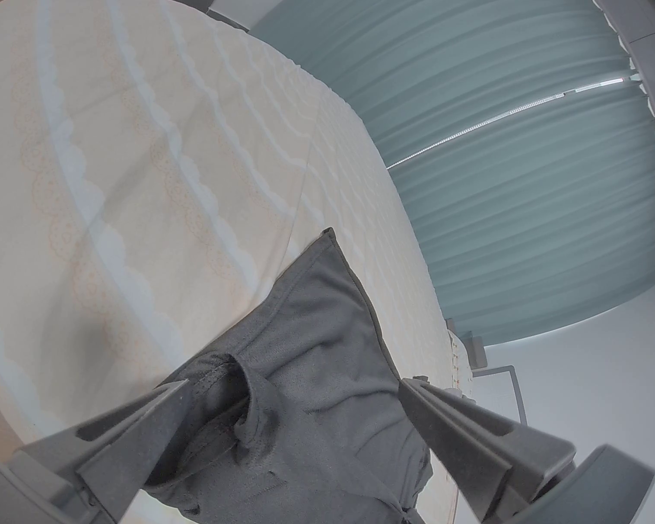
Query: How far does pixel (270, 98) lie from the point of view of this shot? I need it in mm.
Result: ~301 mm
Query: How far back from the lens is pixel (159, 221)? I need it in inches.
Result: ~4.4 in
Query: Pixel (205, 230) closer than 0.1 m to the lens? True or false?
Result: false
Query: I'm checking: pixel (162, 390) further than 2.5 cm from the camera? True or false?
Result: true
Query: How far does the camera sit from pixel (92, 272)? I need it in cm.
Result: ~7.1 cm
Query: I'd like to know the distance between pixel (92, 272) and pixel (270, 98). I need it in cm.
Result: ~35.0 cm
